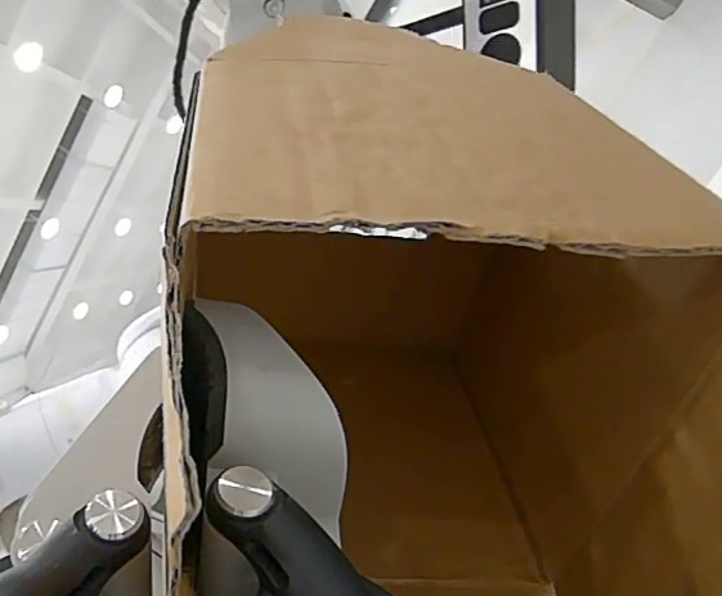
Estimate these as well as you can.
Depth comparison of point (94, 254) and point (277, 512): the farther is point (94, 254).
When point (71, 72) and point (97, 178) are compared by camera distance, the farther is point (97, 178).
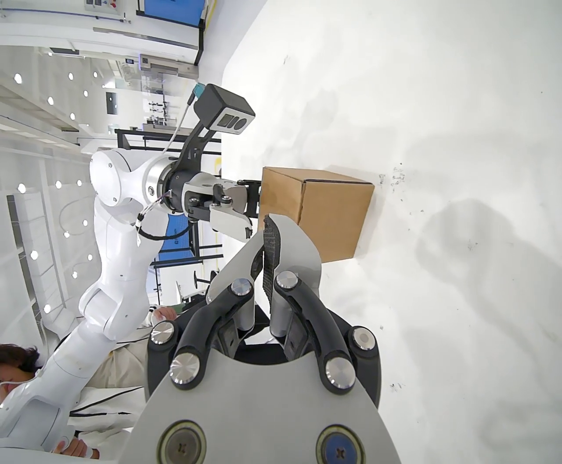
Depth comparison of point (337, 154) and point (467, 52): the farther is point (337, 154).
When point (369, 437) and the carton at pixel (324, 215) are compared by camera distance, the farther is the carton at pixel (324, 215).
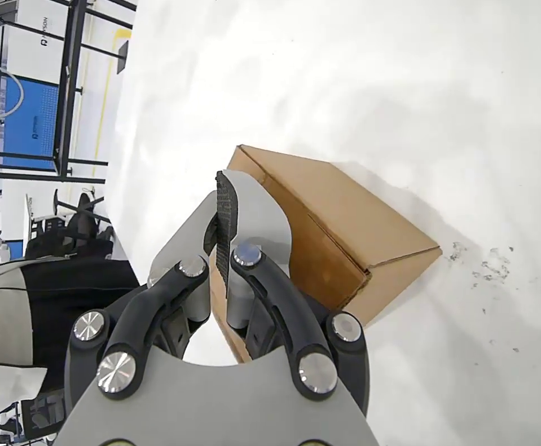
Depth comparison of point (70, 382) and the carton at pixel (333, 219): the farther is the carton at pixel (333, 219).
When point (65, 96) and point (306, 192) are compared by camera distance, the farther is point (65, 96).
